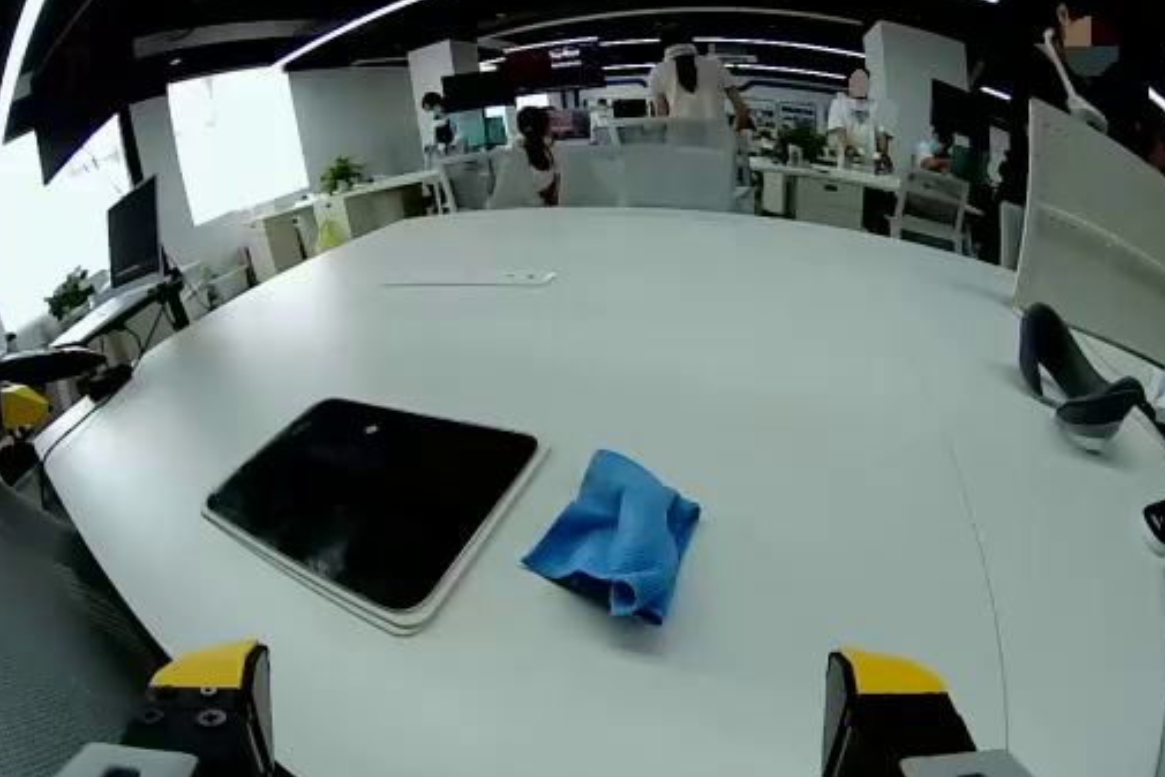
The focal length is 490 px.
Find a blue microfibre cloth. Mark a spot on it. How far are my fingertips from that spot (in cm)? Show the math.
Where the fingertips would meet: at (563, 636), depth: about 12.8 cm
Blue microfibre cloth: at (617, 545), depth: about 23.0 cm
Ahead = object depth - fingertip depth = 23.0 - 12.8 = 10.2 cm
Right of the fingertips: about 3.5 cm
Down from the fingertips: about -0.4 cm
Straight-line distance = sqrt(ahead^2 + right^2 + down^2) = sqrt(10.2^2 + 3.5^2 + (-0.4)^2) = 10.8 cm
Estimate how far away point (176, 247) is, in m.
3.627
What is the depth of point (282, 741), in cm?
17.7
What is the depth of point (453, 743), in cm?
18.0
